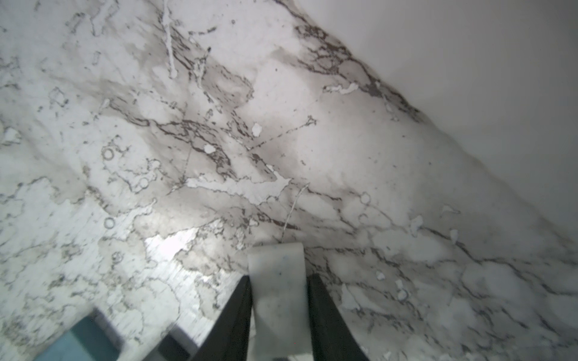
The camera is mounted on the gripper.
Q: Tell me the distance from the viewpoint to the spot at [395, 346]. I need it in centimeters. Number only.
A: 10.0
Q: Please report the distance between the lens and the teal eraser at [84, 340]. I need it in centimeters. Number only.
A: 9.3
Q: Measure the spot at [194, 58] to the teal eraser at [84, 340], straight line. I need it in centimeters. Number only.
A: 13.2
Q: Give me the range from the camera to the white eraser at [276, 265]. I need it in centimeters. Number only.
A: 8.9
